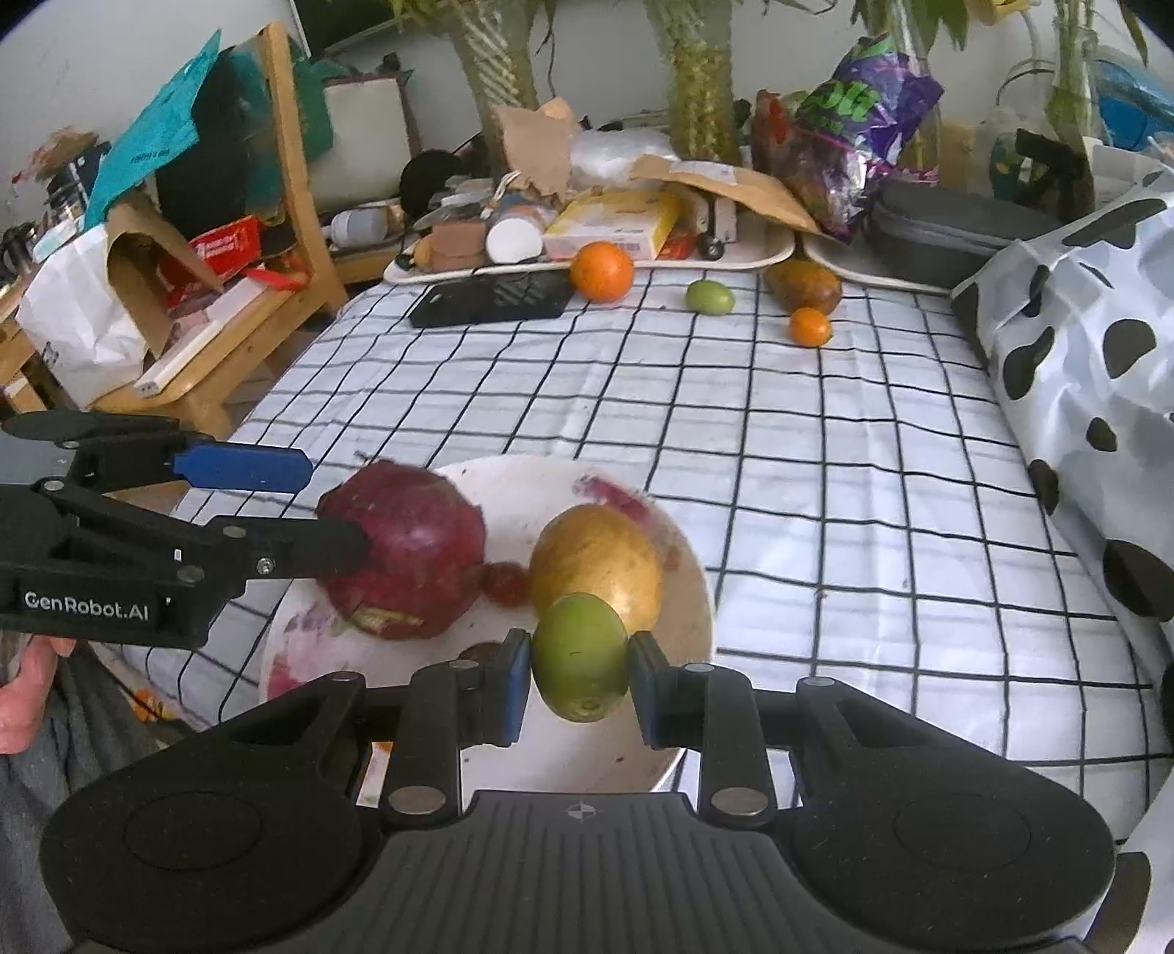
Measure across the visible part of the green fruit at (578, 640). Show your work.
Real span ≈ 3.4 cm
Opposite edges: (578, 593), (580, 721)
Span in the image = √((580 − 578)² + (721 − 593)²) = 128 px
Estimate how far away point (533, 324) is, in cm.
42.8
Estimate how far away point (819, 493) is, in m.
0.269
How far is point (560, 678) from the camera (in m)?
0.131
